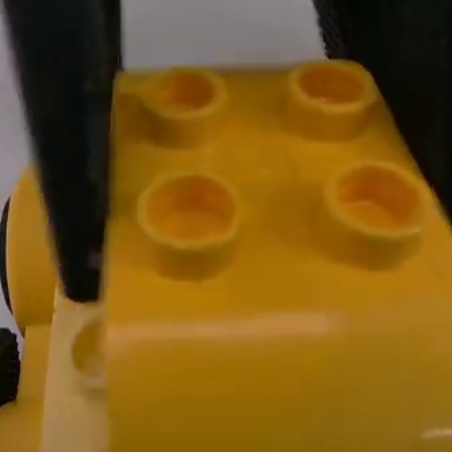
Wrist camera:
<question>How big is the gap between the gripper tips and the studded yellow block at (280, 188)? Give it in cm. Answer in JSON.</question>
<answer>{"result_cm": 5.3}</answer>
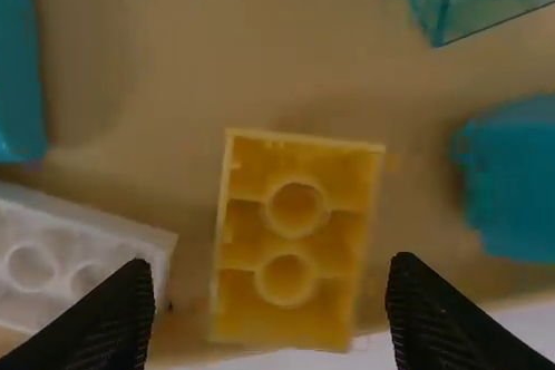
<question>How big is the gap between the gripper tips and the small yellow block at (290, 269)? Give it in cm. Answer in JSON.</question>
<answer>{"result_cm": 0.8}</answer>
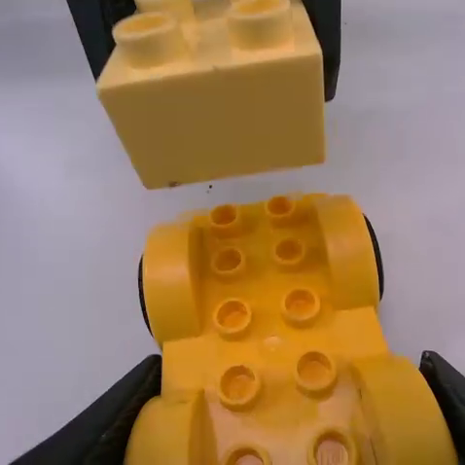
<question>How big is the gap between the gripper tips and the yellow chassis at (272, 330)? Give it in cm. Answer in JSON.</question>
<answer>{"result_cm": 1.6}</answer>
